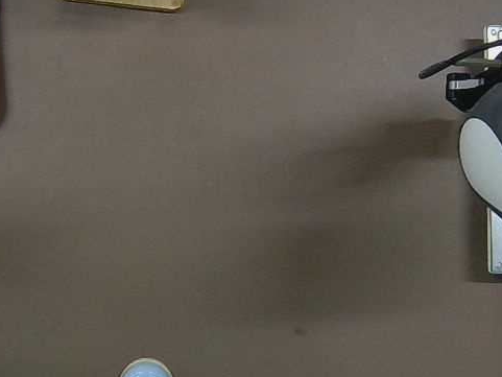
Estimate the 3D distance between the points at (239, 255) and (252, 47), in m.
0.253
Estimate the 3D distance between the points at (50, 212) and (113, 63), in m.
0.196
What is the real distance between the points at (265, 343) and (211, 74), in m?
0.327
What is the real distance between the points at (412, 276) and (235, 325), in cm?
21.9
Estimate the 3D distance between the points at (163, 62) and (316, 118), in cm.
19.8
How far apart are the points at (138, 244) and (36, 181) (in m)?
0.144
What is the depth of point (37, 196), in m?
0.846
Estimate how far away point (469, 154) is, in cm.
52.8
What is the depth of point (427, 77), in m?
0.866
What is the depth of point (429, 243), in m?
0.847
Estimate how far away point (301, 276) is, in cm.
84.6
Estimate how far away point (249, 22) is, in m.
0.872
